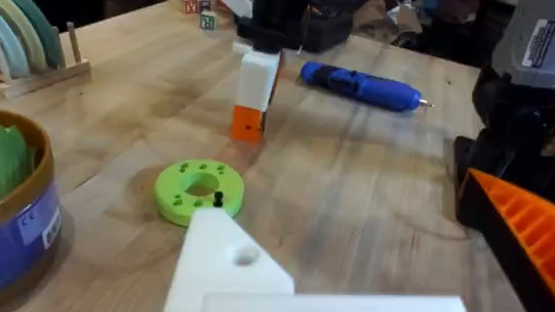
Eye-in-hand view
- Pixel column 26, row 192 and pixel column 107, row 121: how much farther off is the second one?
[a] 0.36 m [b] 0.17 m [c] 0.12 m [d] 0.25 m
- [d]
- closer one? pixel column 430, row 187 / pixel column 7, row 267
[a] pixel column 430, row 187 [b] pixel column 7, row 267
- [b]
- Given pixel column 244, row 134 and pixel column 54, row 303, return the one closer to the camera.
[a] pixel column 244, row 134 [b] pixel column 54, row 303
- [b]
- Along the viewing direction, how far away is the wooden table @ column 357, row 169?
[a] 2.22 m [b] 1.03 m [c] 0.48 m [d] 4.80 m
- [c]
